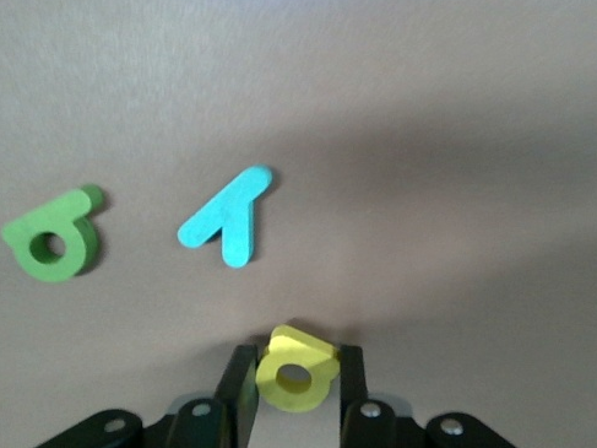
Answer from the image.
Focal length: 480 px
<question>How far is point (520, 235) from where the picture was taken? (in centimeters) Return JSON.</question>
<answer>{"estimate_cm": 15.1}</answer>
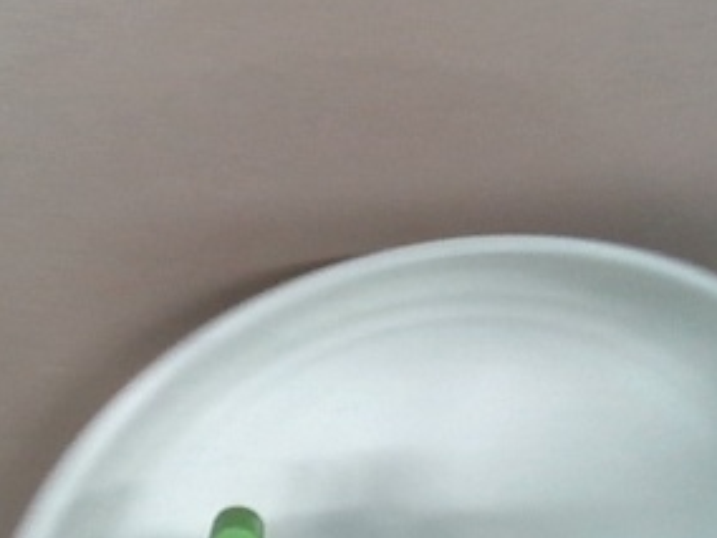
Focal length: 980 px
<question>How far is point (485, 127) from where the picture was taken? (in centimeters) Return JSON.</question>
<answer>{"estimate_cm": 20.4}</answer>
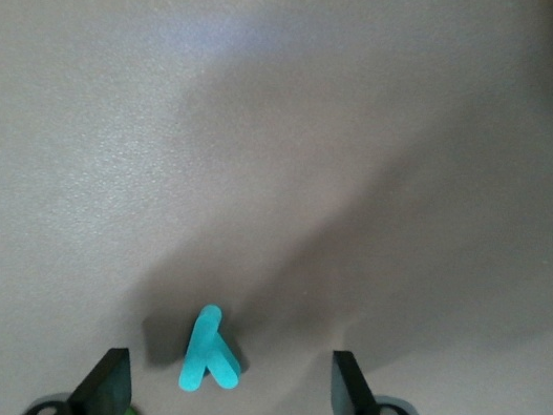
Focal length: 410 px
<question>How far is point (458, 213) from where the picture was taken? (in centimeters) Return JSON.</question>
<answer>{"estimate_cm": 14.5}</answer>
